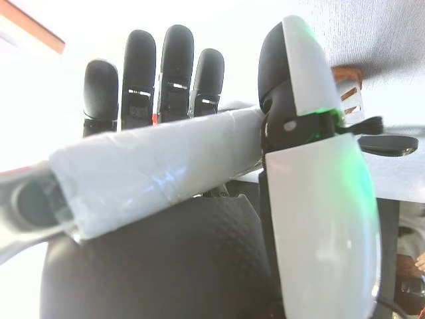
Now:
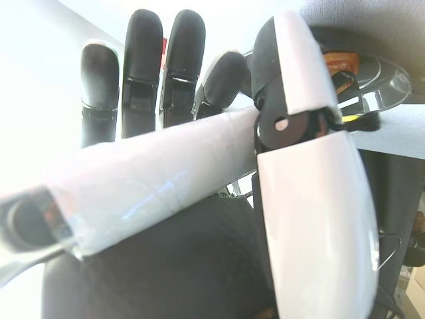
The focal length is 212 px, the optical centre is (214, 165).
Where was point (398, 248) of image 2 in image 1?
[386, 294]
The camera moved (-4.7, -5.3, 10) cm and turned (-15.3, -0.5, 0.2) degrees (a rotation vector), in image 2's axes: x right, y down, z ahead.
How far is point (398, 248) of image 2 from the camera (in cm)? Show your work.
Match in image 1: (386, 294)
Lens distortion: too large to triangulate
Depth by eye: about 88.3 cm
